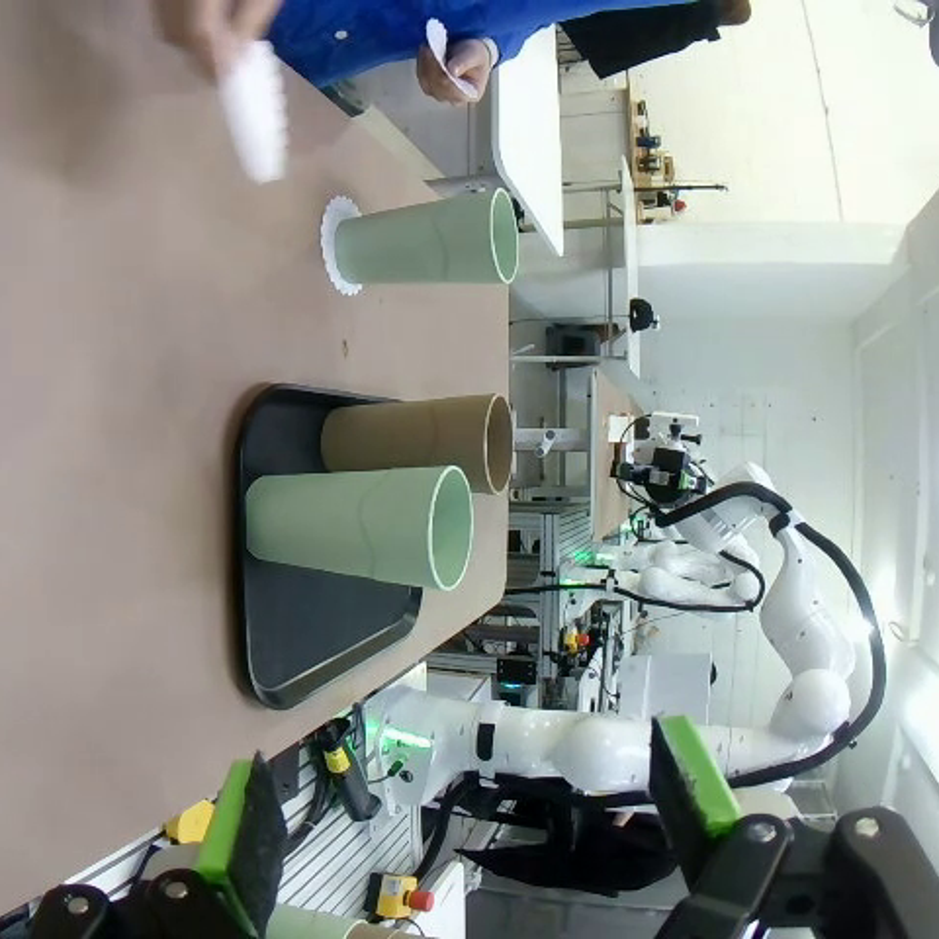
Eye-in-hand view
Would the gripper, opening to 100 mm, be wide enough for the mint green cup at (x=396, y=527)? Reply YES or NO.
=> YES
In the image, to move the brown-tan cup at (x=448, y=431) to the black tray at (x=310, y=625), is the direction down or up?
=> down
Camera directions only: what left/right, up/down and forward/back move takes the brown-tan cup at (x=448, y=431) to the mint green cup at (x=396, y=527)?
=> 27 mm left, 68 mm down, 127 mm back
